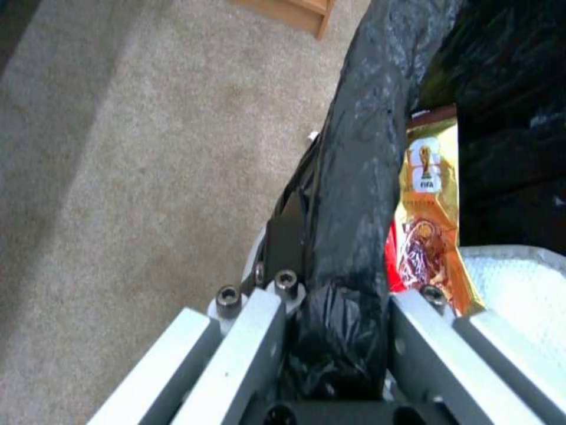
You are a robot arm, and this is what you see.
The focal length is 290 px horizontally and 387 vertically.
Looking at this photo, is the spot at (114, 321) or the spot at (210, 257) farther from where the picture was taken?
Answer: spot at (210, 257)
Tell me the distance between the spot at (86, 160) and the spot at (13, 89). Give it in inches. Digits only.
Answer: 7
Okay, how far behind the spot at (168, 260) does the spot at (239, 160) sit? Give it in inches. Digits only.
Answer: 4
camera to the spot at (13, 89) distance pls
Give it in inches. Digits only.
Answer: 21
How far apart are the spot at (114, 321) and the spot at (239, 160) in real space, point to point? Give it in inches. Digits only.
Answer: 12
